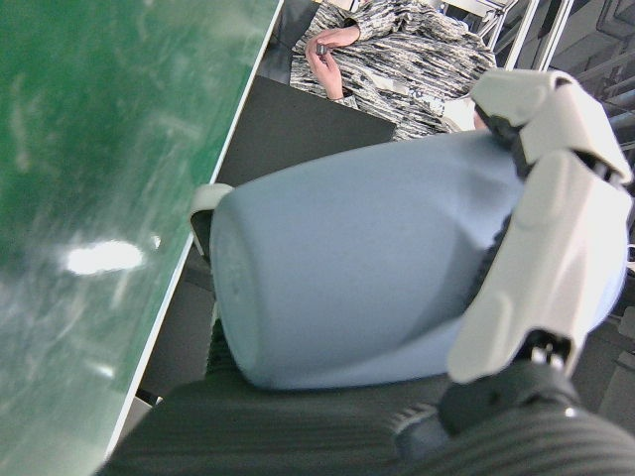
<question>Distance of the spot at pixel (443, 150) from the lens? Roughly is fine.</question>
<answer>0.11 meters</answer>
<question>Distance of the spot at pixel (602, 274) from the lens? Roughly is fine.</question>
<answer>0.08 meters</answer>
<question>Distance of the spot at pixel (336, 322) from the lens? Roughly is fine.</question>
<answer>0.09 meters</answer>
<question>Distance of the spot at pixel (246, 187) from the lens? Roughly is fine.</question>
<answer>0.11 meters</answer>
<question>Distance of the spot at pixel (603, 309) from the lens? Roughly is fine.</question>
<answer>0.10 meters</answer>
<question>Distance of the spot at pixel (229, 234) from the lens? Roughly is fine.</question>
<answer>0.10 meters</answer>
